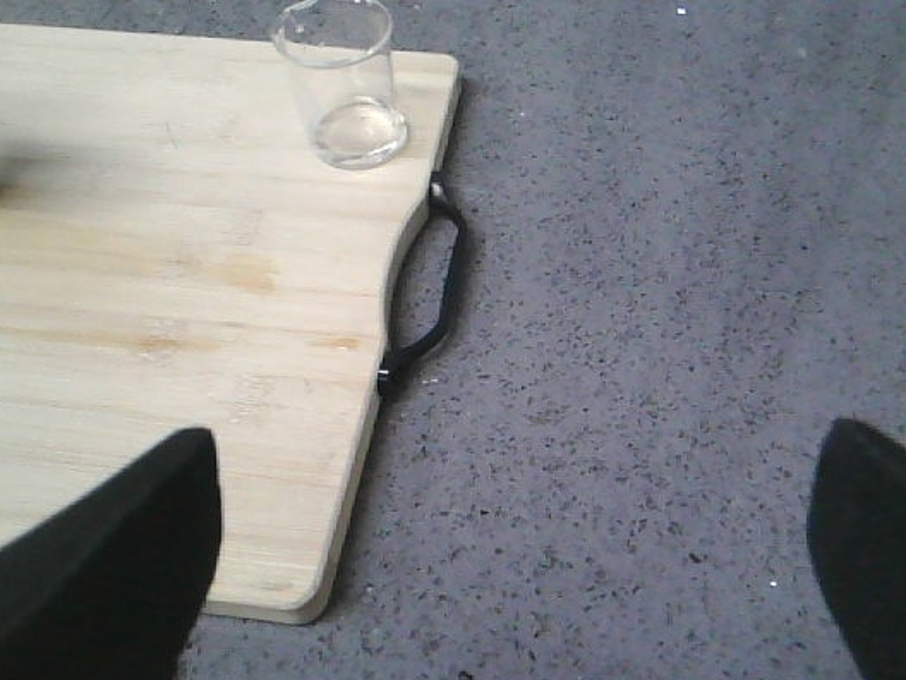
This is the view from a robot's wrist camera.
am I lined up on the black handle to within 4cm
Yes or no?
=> no
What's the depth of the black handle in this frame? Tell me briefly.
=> The black handle sits about 31.5cm away.
